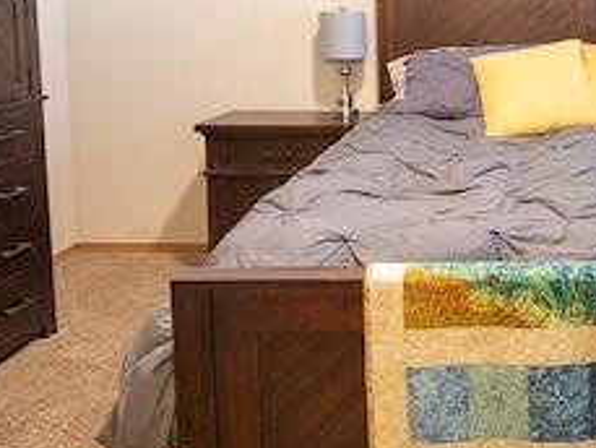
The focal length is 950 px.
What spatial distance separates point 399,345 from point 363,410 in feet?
0.47

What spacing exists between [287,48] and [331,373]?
9.28 feet

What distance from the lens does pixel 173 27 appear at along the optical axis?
4439mm

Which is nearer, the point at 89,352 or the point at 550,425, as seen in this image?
the point at 550,425

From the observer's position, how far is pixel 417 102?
371 cm

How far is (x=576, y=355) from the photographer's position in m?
1.63

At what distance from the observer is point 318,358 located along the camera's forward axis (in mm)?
1740

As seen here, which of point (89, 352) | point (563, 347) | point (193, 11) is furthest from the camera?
point (193, 11)

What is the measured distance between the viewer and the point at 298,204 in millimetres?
2201

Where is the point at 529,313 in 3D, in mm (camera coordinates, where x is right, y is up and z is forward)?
(398, -156, 1623)

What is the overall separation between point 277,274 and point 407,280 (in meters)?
0.23

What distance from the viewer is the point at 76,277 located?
14.3 feet

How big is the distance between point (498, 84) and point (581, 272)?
6.30 ft

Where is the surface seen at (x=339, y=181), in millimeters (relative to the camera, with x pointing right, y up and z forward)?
(108, 108, 2416)

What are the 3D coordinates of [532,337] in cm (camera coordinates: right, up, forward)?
(40, -20, 163)

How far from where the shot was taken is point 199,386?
1.77m

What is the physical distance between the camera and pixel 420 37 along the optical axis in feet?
13.5

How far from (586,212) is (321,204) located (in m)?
0.59

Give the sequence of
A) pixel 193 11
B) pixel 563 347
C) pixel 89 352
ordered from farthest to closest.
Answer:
1. pixel 193 11
2. pixel 89 352
3. pixel 563 347

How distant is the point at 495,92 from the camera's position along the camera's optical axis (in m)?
3.41

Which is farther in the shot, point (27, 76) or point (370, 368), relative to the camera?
point (27, 76)

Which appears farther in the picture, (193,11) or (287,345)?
(193,11)

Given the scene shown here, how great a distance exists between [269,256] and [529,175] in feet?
3.21
